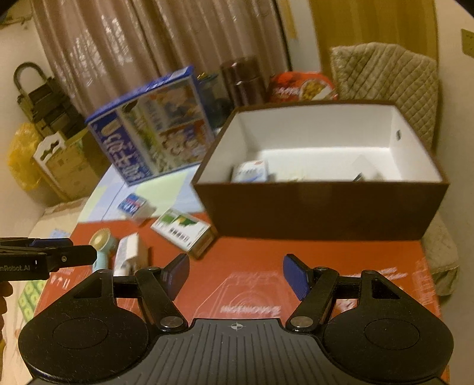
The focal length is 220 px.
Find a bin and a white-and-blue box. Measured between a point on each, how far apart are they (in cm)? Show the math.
Bin: pixel (323, 210), depth ≈ 26.2 cm
White-and-blue box: pixel (250, 172), depth ≈ 39.9 cm
Difference in the image plane ≈ 10.5 cm
Depth difference = 39.9 - 26.2 = 13.7 cm
Distance = √(difference in the image plane² + depth difference²) = √(10.5² + 13.7²) = 17.3 cm
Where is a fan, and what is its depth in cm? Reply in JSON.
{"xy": [102, 244], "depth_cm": 39.1}
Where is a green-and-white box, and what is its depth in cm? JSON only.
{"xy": [184, 232], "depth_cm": 36.2}
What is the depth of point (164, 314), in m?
0.06
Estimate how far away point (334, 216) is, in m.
0.27
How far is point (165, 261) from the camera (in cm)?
36.5
